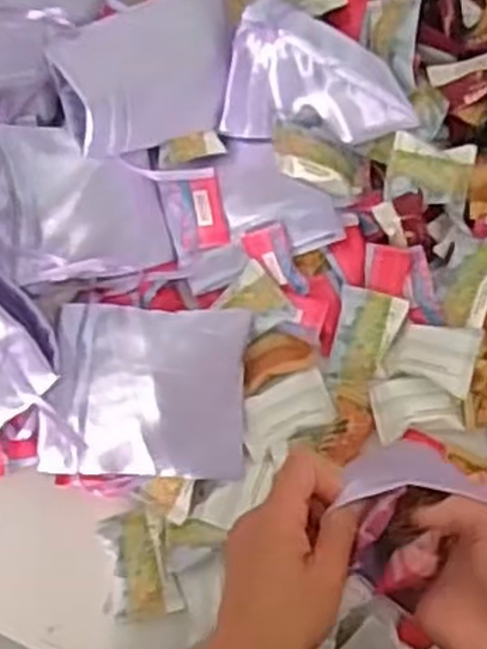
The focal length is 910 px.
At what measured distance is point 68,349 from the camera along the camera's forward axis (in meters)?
0.677

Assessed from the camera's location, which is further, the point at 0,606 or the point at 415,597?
the point at 0,606

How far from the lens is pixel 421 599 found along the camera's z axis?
1.577ft

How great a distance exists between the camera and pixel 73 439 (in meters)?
0.655

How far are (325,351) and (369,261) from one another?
0.076 meters

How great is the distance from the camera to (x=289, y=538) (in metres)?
0.459

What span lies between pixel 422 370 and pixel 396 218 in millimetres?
114

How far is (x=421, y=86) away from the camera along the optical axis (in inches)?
27.67

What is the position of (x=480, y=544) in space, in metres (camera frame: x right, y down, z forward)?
(0.118, 0.109, 0.440)

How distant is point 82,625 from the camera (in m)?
0.663

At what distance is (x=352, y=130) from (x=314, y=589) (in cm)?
36.8

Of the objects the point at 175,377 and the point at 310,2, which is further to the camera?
the point at 310,2

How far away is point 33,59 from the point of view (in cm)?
72.9

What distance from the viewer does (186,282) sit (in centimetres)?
70.7

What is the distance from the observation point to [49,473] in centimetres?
67.6

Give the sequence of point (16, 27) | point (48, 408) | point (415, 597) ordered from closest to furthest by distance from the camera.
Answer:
point (415, 597), point (48, 408), point (16, 27)

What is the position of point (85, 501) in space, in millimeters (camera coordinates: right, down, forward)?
(-116, 131, 673)

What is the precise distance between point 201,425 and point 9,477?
152 millimetres

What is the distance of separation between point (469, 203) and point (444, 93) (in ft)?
0.277

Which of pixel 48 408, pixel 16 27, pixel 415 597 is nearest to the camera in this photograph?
pixel 415 597

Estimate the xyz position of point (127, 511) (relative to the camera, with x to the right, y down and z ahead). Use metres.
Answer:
(-0.086, 0.138, 0.673)

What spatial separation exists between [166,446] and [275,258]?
0.533 ft
